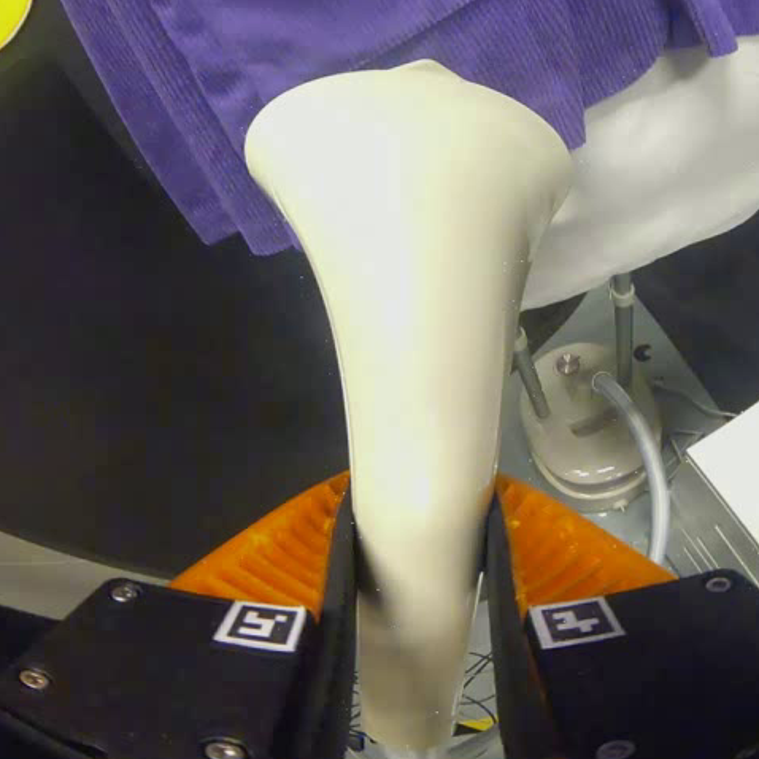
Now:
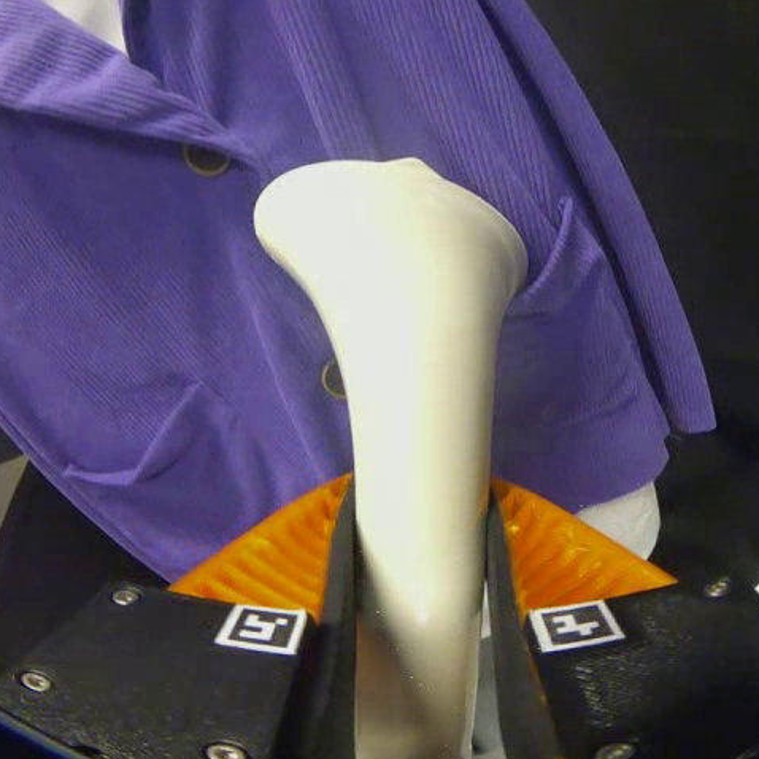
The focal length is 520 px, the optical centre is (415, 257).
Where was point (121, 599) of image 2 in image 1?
on the gripper
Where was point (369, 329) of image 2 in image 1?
moved
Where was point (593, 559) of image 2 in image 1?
on the gripper
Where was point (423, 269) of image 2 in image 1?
moved
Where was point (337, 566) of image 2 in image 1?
on the gripper
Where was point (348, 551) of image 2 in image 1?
on the gripper
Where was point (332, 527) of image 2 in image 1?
on the gripper
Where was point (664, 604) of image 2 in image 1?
on the gripper
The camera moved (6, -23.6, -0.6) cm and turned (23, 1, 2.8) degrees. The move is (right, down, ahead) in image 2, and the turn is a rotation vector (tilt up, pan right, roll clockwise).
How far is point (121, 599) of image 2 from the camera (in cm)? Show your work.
In image 1: it moves with the camera, so can't triangulate
Depth by eye ≈ 6.0 cm
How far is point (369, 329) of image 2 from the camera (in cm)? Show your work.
In image 1: it moved, so can't triangulate
Depth by eye ≈ 12.6 cm
